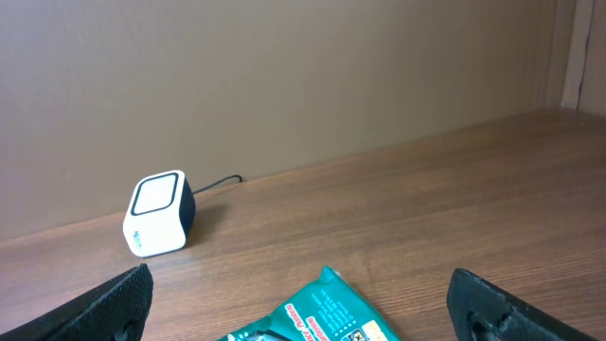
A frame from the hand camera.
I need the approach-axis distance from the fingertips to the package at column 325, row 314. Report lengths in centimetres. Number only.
12.0
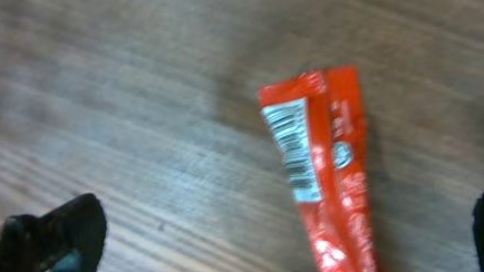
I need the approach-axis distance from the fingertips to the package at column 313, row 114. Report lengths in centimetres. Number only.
2.8
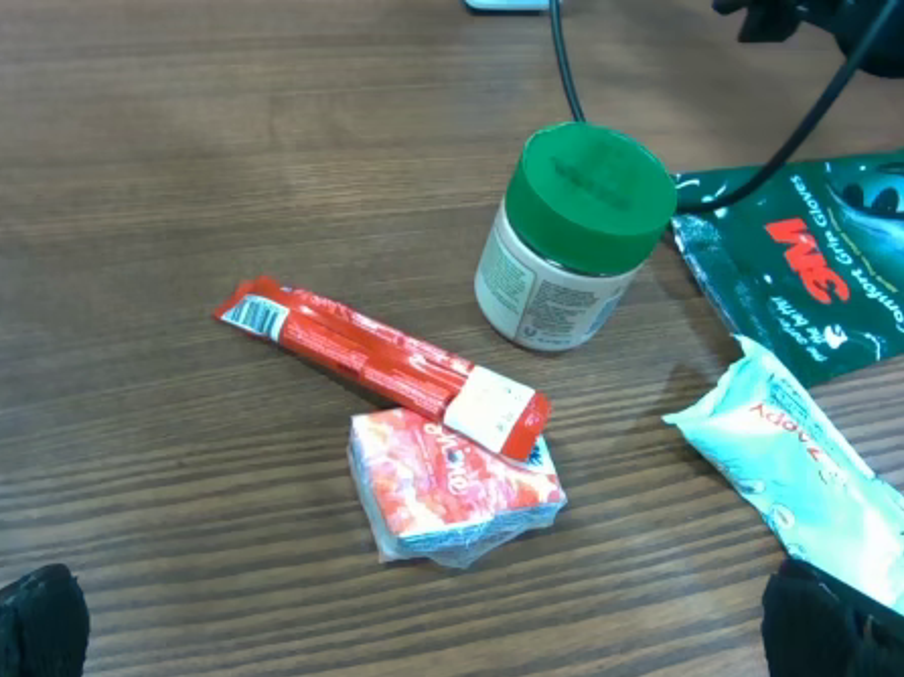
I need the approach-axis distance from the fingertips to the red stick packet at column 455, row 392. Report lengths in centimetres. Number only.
15.2
